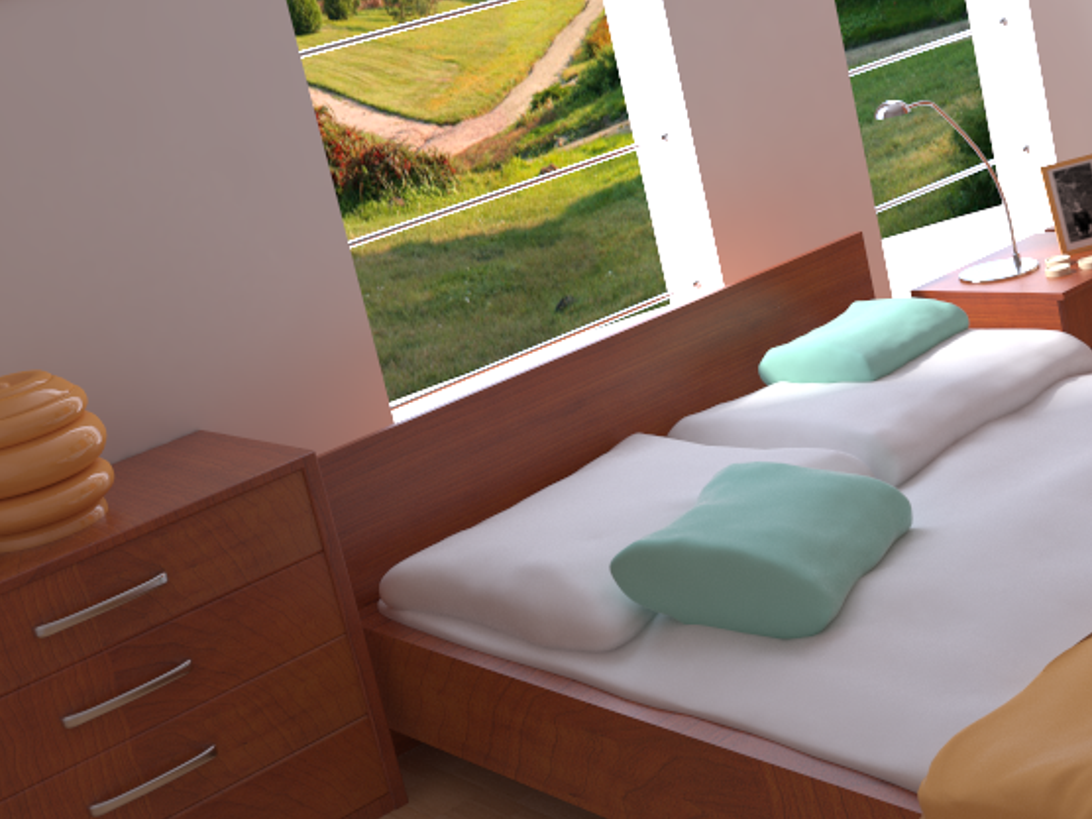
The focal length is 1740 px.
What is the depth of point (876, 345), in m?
3.306
